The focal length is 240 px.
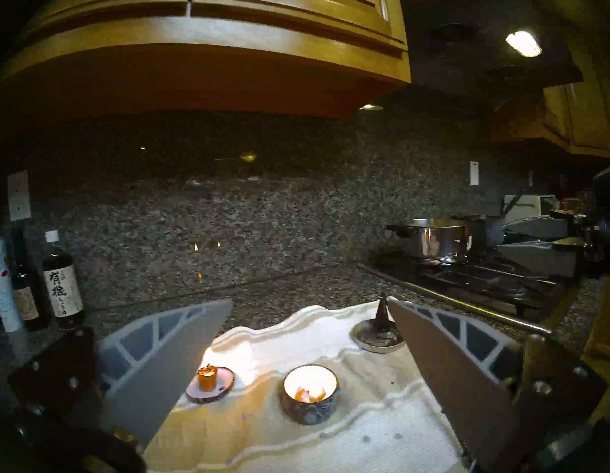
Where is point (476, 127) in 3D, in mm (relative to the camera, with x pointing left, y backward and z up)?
(-809, -1018, 516)

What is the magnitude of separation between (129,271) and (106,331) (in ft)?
0.522

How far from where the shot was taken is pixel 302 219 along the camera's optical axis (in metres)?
0.704

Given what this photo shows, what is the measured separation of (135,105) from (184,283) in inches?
16.81

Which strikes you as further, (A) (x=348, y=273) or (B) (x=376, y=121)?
(B) (x=376, y=121)

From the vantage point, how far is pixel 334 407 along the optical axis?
0.225 m

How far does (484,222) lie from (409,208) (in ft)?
0.841

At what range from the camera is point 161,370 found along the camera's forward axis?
0.068 metres

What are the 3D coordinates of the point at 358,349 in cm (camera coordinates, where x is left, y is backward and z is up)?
(-7.8, -34.1, -16.4)

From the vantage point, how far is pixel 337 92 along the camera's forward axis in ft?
1.729

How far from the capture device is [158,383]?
2.60 inches

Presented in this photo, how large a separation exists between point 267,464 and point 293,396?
65 millimetres

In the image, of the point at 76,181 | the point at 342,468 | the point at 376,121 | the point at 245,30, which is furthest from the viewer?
the point at 376,121

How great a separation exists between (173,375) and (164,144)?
59.8cm

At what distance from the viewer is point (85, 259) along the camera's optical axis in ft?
1.590

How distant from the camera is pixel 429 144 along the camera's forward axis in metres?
0.891

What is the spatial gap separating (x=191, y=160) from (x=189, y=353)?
578mm

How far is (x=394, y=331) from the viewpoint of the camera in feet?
1.234

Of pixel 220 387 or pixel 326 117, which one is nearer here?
pixel 220 387

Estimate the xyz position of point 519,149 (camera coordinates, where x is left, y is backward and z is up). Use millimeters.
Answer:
(-1184, -1126, 482)

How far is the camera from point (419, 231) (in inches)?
23.91

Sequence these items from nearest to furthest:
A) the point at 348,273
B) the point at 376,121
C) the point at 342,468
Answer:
1. the point at 342,468
2. the point at 348,273
3. the point at 376,121

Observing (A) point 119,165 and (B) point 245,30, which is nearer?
(B) point 245,30
